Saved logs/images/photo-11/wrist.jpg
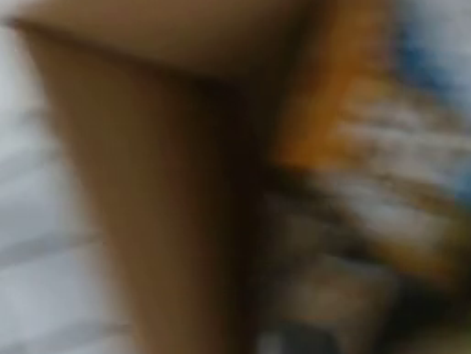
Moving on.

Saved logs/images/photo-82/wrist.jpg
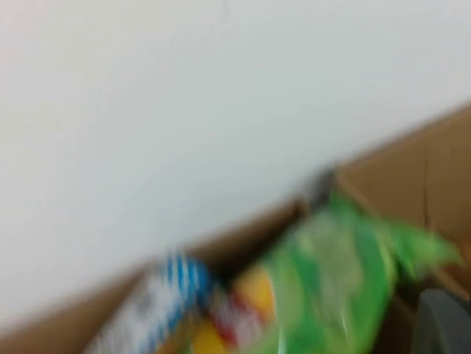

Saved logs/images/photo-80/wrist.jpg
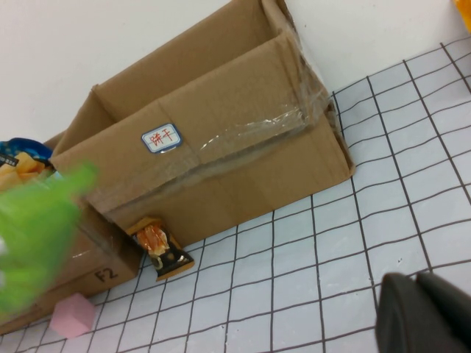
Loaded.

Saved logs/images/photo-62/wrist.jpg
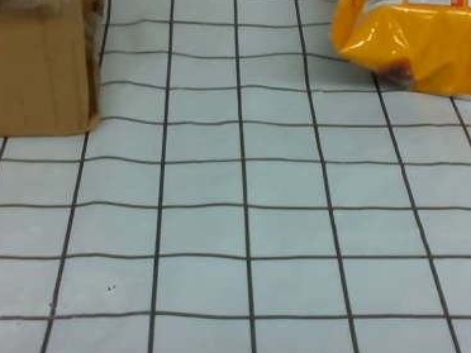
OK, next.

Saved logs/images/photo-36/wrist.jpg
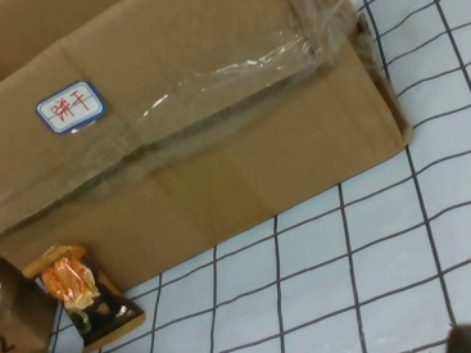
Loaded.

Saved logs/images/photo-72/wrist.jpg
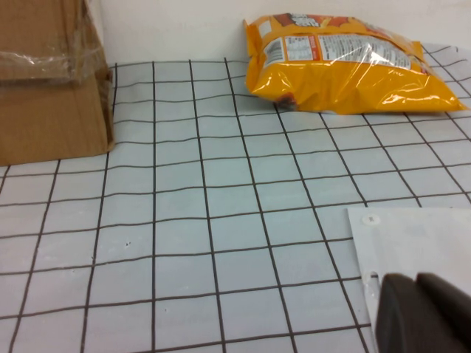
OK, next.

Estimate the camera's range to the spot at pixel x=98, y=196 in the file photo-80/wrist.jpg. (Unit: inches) 19.6 in
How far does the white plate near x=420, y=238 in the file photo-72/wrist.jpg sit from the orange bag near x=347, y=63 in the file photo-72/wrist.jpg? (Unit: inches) 8.5 in
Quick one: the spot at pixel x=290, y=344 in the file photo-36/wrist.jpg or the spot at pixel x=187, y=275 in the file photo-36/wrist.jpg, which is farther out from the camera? the spot at pixel x=187, y=275 in the file photo-36/wrist.jpg
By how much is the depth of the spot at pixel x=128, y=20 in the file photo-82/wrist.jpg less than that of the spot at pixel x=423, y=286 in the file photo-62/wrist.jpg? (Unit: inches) 2.3 in
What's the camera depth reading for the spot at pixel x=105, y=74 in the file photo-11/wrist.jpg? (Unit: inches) 12.8 in
